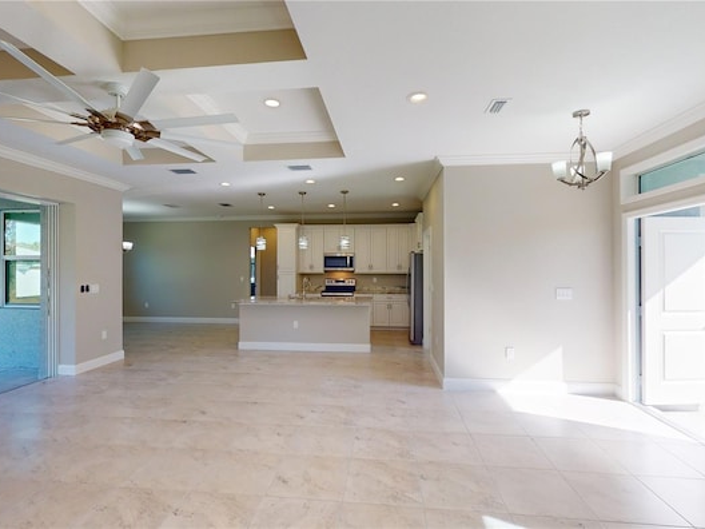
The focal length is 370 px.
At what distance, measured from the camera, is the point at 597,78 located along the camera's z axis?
2521 mm

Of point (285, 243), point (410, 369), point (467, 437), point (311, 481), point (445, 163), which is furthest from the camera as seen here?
point (285, 243)

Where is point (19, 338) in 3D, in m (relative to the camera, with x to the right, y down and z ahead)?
(-4.89, 1.09, 5.24)

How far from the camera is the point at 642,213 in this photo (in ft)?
12.0

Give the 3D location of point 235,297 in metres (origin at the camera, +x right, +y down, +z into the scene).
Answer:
(-3.03, 0.85, 9.35)

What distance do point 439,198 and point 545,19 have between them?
2.70 meters

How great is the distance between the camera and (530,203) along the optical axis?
4261 millimetres

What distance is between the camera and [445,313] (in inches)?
171

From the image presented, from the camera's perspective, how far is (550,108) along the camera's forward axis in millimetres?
3001

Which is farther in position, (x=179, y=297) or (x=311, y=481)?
(x=179, y=297)

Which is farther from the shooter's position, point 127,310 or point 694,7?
point 127,310

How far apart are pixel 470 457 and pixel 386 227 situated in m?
6.30

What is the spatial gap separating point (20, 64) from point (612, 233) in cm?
550

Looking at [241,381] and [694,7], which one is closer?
[694,7]

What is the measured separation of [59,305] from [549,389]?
6227mm

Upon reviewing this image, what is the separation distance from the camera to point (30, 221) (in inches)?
210

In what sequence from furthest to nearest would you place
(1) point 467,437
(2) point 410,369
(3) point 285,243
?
(3) point 285,243
(2) point 410,369
(1) point 467,437

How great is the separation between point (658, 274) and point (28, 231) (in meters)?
8.07

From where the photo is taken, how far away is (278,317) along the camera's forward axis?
644 centimetres

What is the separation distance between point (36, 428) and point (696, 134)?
614 cm

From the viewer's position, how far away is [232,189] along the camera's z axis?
610 centimetres

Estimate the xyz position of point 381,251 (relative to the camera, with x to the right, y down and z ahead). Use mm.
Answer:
(661, -294, 8662)

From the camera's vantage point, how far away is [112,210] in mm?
5523
